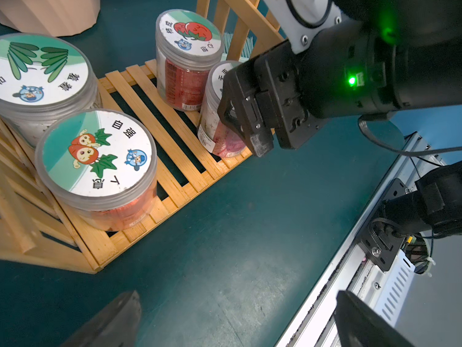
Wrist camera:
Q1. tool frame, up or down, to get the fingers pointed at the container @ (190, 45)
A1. Go up.

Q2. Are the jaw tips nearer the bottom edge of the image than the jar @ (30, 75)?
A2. Yep.

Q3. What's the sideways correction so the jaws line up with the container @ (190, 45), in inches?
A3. It's 2.1 in to the left.

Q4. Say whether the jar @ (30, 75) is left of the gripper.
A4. Yep.

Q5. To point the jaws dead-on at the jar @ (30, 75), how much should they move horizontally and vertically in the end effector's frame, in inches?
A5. Go 6.6 in to the left and 3.2 in up.

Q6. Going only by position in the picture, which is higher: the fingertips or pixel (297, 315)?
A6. In the picture, the fingertips appear higher than pixel (297, 315).

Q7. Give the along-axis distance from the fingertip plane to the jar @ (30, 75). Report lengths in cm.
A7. The jar @ (30, 75) is 12.4 cm ahead.

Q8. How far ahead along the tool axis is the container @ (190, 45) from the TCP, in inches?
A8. 8.5 in from the fingertips.

